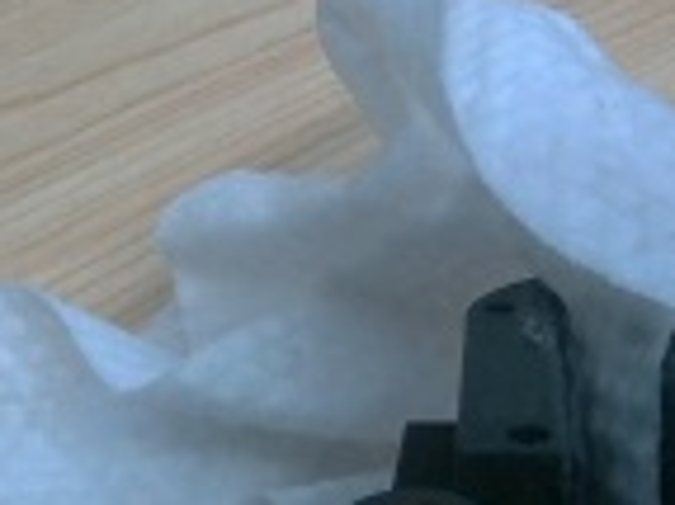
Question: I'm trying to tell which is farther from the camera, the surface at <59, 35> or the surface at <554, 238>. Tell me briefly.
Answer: Farther: the surface at <59, 35>

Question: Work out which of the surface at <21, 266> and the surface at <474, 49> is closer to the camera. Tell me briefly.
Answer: The surface at <474, 49>, it seems.

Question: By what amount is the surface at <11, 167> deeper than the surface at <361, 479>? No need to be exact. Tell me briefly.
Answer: Close to 0.05 m.

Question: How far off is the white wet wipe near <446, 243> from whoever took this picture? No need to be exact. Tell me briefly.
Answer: The white wet wipe near <446, 243> sits about 0.10 m away.

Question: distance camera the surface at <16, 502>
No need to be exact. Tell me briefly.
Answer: Somewhere near 0.11 m.

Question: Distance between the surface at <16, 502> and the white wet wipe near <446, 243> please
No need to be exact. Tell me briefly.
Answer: Straight line: 0.05 m.

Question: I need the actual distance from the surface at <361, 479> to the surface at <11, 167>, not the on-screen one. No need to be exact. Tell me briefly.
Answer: 0.08 m or so.

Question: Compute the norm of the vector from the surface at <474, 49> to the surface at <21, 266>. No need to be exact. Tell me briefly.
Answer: It's about 0.07 m.

